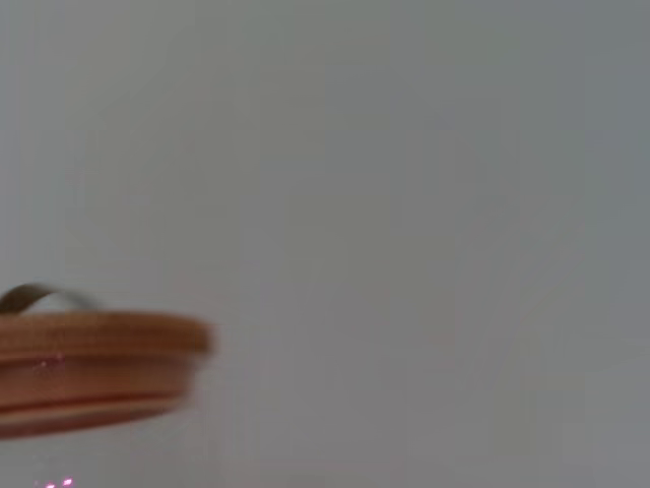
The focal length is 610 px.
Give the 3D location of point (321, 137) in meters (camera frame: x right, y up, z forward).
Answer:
(-0.006, 0.060, 0.341)

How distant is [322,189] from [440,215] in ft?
0.21

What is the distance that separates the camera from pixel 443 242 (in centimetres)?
32.0

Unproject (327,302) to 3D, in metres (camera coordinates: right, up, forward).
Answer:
(-0.002, -0.031, 0.331)

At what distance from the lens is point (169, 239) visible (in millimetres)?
347

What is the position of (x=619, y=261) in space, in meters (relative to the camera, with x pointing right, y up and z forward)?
(0.138, -0.008, 0.298)

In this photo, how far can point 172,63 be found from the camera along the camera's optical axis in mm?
351

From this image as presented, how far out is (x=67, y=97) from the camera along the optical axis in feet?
1.17

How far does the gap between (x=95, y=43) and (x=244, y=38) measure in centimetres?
8.7

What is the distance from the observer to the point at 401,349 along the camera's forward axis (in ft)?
1.05

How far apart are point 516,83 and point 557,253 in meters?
0.09

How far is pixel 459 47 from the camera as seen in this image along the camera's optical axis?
0.33 m

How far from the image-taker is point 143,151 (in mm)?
354

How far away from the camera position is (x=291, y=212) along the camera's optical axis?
1.115ft

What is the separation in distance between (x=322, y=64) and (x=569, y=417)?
0.22 meters

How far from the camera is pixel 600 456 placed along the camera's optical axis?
0.967 feet
